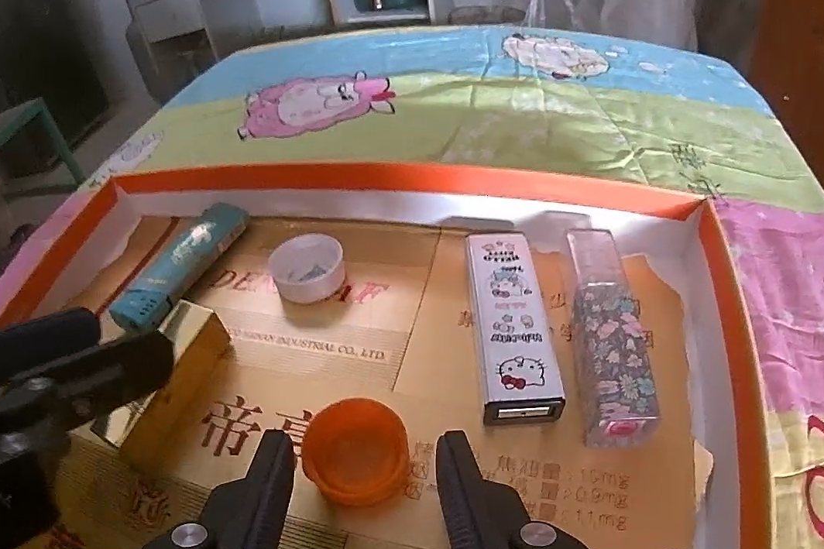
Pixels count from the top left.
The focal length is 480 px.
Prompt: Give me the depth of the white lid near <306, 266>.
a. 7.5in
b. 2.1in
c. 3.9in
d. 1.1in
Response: a.

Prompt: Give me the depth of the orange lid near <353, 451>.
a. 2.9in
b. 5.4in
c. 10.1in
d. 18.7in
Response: b.

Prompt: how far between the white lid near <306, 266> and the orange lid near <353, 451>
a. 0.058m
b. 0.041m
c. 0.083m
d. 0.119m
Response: c.

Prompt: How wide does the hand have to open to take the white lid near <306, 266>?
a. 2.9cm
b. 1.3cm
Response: a.

